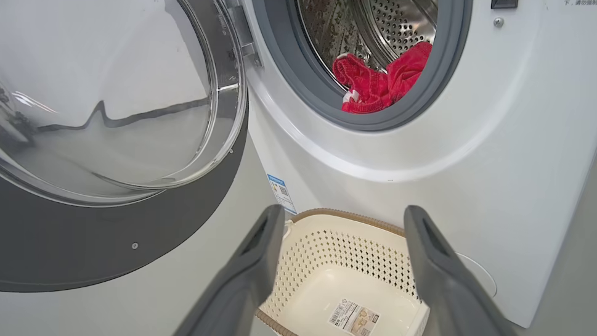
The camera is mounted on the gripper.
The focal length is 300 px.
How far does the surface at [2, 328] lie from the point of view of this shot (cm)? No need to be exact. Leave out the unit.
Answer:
71
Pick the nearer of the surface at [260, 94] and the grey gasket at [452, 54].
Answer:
grey gasket at [452, 54]
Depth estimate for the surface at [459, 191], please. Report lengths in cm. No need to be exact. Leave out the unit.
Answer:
35
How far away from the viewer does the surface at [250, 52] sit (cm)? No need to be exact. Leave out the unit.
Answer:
51
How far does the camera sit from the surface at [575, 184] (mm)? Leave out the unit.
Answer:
248
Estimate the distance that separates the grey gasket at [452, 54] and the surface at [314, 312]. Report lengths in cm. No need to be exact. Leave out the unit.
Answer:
46
